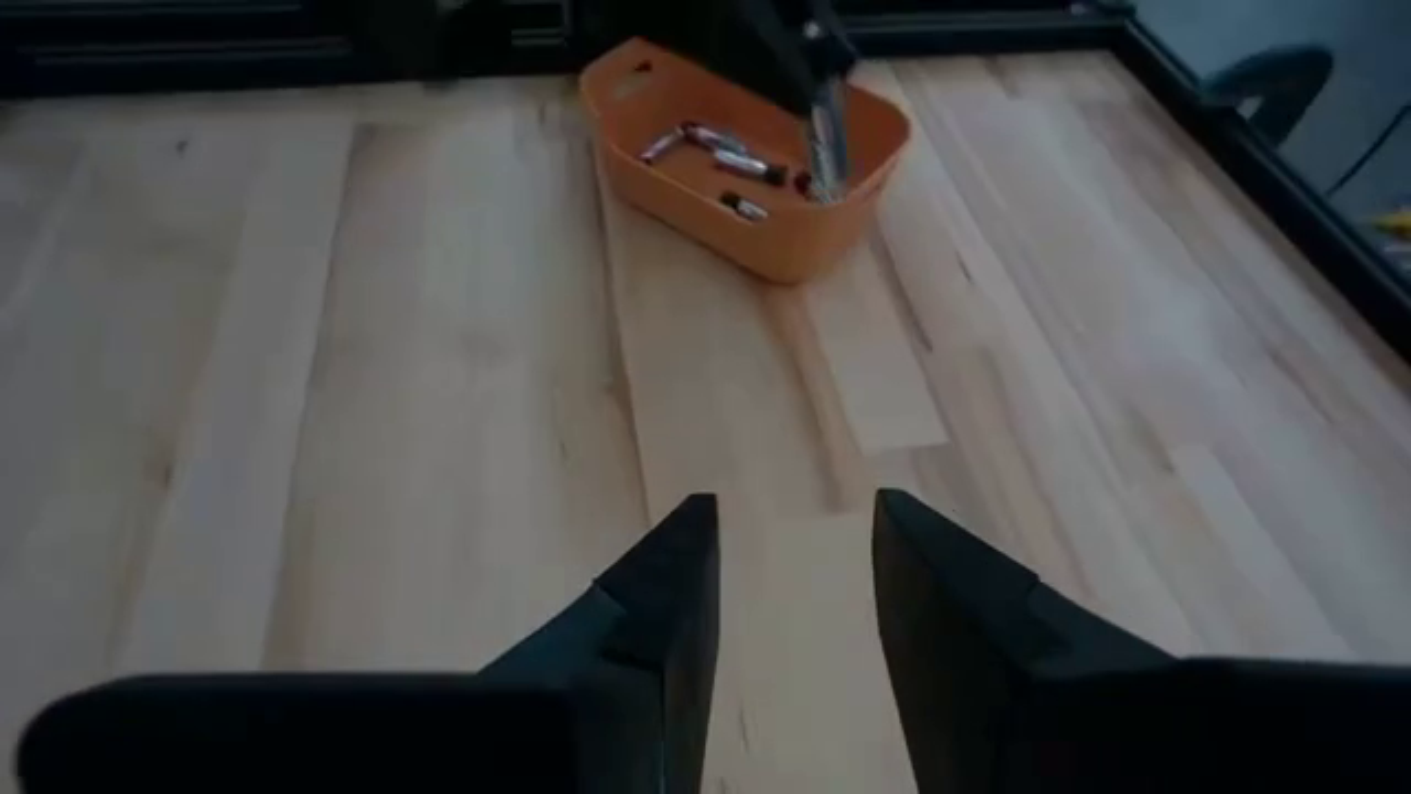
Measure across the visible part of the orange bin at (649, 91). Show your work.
True size ≈ 16.4 cm
Opposite edges: (583, 77), (872, 210)
Apparent size = √((872 - 583)² + (210 - 77)²) = 318 px
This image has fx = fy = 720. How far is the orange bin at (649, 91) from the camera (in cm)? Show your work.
Depth = focal length · true size / apparent size = 720 · 16.4 / 318 = 37.1 cm
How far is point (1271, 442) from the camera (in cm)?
32.6
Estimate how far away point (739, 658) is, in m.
0.255
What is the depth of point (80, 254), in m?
0.347
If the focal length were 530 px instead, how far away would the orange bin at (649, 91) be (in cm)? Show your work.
Depth = focal length · true size / apparent size = 530 · 16.4 / 318 = 27.3 cm
